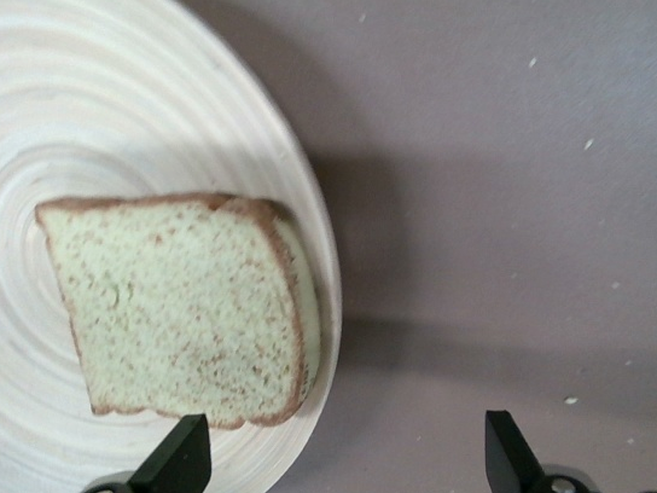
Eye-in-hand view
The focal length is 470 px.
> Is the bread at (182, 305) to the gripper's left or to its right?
left
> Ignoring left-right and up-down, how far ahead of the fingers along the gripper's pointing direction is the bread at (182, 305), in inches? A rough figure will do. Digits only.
2
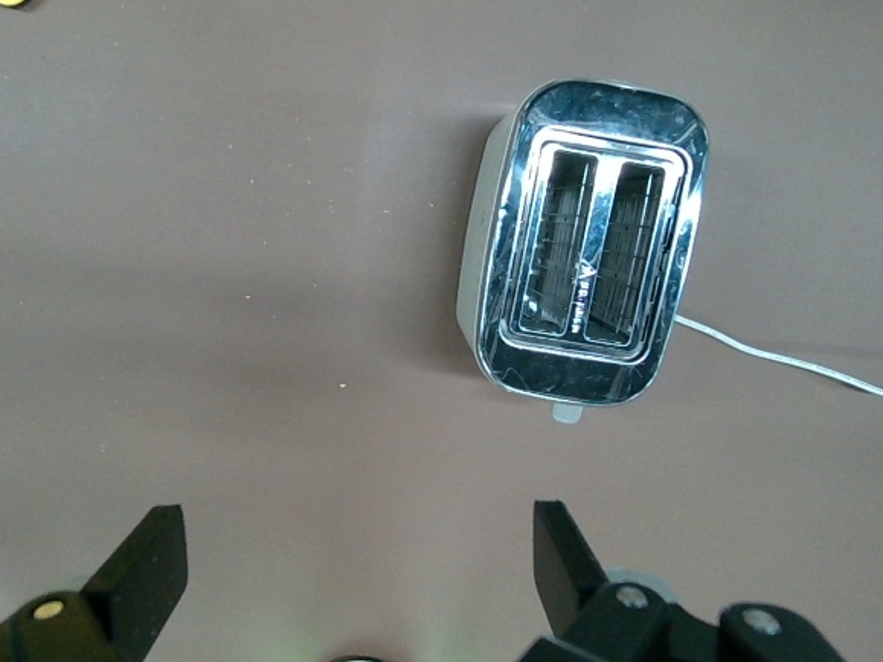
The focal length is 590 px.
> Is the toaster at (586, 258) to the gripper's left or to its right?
right
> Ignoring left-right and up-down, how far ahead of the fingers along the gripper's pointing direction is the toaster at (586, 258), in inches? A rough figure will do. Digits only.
12
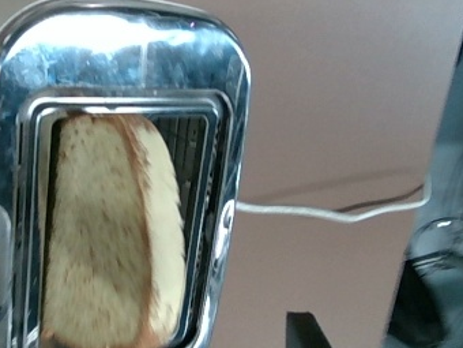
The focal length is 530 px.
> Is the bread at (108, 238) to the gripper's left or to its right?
left
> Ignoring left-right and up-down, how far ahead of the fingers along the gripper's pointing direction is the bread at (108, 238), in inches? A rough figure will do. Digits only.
3
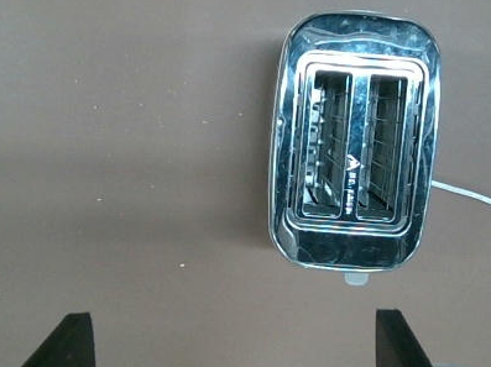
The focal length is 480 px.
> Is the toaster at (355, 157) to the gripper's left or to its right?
right
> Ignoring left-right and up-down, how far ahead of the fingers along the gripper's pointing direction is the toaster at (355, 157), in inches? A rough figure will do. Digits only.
11
